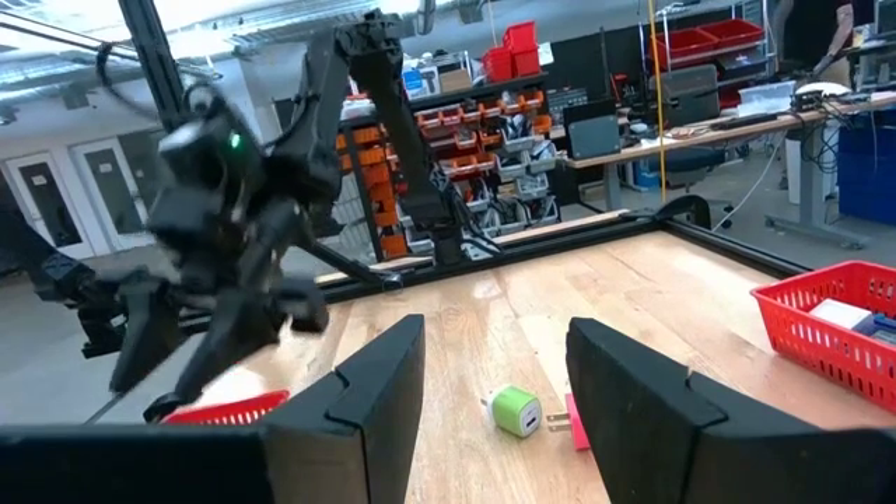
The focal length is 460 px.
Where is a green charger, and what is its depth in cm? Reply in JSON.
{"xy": [511, 405], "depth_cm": 35.9}
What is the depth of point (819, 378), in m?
0.352
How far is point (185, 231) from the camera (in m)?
0.330
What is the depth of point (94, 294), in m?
0.710
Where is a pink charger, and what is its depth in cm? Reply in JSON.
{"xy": [564, 422], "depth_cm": 36.2}
